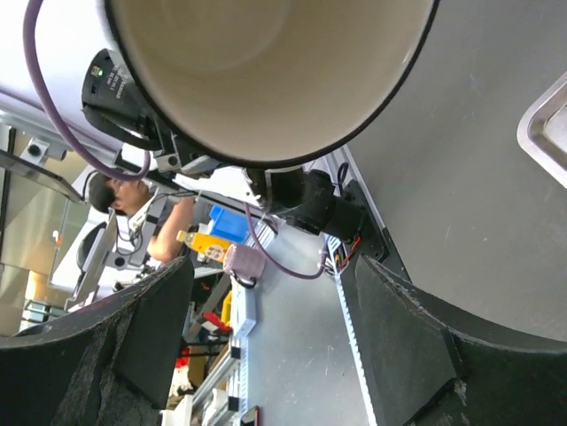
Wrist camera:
### Relative to my gripper, is the metal tray at (x=542, y=128) on the left or the right?
Right

### If the end effector travels 460 millimetres straight along where it's pointed, does it stop short of the metal tray at (x=542, y=128)?
No

